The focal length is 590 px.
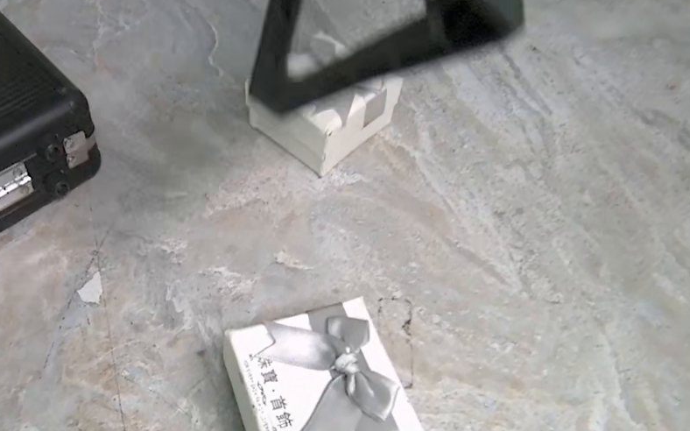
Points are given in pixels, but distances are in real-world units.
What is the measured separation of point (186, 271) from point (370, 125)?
0.160 m

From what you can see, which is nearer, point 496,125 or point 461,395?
point 461,395

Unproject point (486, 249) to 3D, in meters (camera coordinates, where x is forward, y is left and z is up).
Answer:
(0.389, -0.082, -0.022)

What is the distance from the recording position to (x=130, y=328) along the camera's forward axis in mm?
318

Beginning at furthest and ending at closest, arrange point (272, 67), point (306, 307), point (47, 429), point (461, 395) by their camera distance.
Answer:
1. point (306, 307)
2. point (461, 395)
3. point (47, 429)
4. point (272, 67)

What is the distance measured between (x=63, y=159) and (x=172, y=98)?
0.116 metres

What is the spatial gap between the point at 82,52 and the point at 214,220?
0.205m

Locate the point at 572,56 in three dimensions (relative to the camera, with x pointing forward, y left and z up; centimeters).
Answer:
(52.4, -16.6, 10.9)

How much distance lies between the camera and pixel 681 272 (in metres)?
0.396

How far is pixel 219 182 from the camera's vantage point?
1.301 ft

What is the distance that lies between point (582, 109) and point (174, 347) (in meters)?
0.337

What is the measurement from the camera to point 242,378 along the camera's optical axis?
269 millimetres

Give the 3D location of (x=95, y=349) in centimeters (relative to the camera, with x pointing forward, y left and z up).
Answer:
(30.6, 14.0, -7.0)

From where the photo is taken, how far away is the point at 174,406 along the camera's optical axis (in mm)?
292

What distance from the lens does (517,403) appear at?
0.324 m

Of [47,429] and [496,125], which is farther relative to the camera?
[496,125]

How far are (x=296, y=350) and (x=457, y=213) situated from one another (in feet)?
0.545

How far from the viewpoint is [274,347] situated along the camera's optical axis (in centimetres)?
27.9

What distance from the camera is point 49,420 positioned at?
27.6 centimetres

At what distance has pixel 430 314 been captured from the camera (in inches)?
13.85

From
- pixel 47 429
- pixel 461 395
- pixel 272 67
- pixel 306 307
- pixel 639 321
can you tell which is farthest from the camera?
pixel 639 321

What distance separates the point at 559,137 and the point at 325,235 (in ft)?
0.613

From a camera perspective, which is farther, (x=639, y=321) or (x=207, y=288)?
(x=639, y=321)
